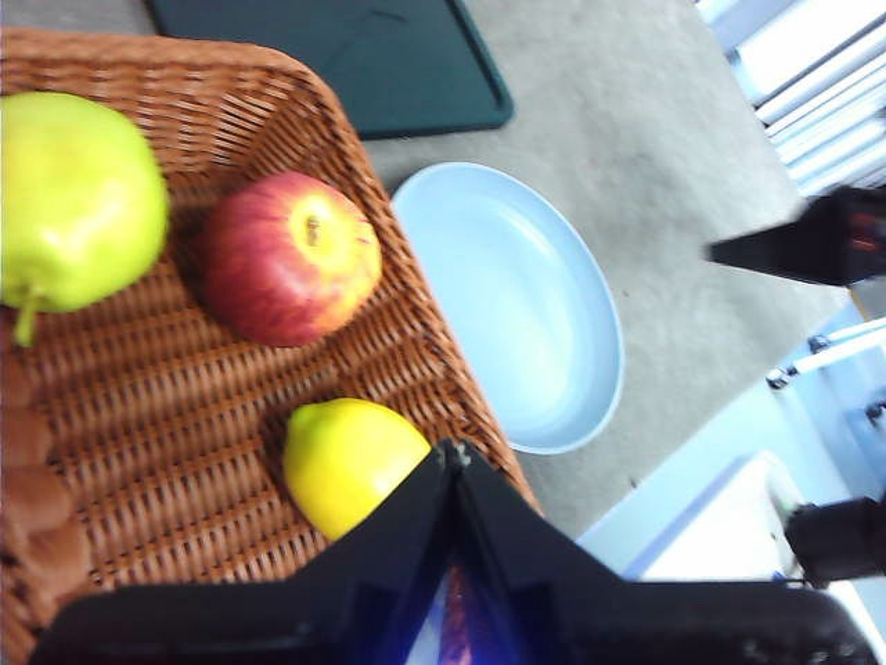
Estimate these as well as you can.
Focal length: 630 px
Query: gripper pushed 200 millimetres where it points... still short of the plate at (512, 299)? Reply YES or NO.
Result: YES
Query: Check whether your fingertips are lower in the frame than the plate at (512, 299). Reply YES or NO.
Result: YES
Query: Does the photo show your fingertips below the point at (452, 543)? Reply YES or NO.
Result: NO
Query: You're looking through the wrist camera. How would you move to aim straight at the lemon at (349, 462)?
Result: 42 millimetres left, 65 millimetres down
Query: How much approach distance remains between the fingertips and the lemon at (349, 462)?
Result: approximately 103 millimetres
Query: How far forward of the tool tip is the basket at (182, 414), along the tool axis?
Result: approximately 125 millimetres
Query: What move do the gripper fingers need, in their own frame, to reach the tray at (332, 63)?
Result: 79 millimetres left, 93 millimetres up, 332 millimetres forward
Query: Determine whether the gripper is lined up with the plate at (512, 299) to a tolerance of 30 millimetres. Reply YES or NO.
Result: NO
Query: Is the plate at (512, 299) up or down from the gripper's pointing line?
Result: down
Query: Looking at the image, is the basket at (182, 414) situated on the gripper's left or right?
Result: left
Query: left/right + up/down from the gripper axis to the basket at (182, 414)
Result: 115 millimetres left, 55 millimetres down
